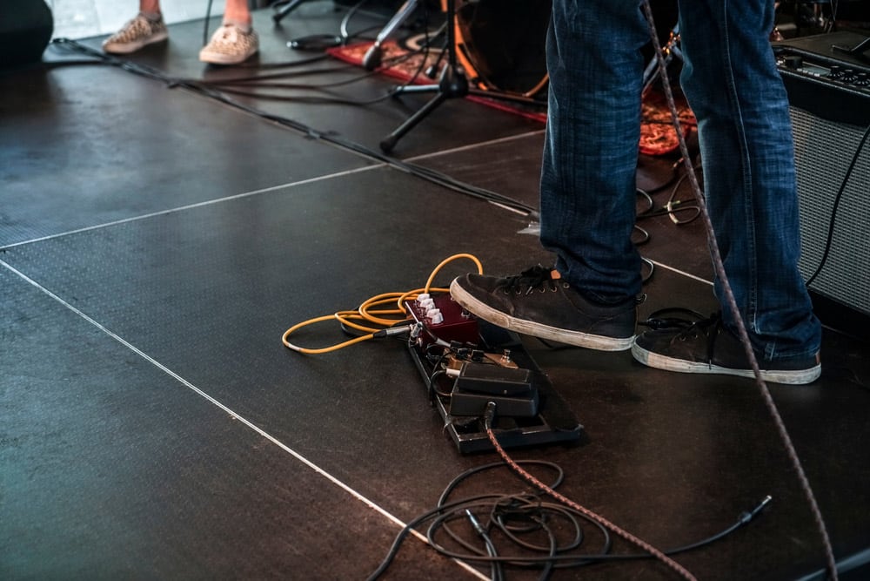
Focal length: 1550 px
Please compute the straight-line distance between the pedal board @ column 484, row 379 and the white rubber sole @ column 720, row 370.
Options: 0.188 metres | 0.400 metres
0.400 metres
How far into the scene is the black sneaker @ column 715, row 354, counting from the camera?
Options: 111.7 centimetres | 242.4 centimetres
242.4 centimetres
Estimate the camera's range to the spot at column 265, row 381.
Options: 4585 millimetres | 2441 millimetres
2441 millimetres
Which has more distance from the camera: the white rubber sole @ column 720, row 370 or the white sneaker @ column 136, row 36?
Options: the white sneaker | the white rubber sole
the white sneaker
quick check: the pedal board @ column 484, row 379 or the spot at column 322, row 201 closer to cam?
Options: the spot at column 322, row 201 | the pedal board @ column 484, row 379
the pedal board @ column 484, row 379
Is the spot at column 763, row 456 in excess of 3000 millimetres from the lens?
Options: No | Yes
No
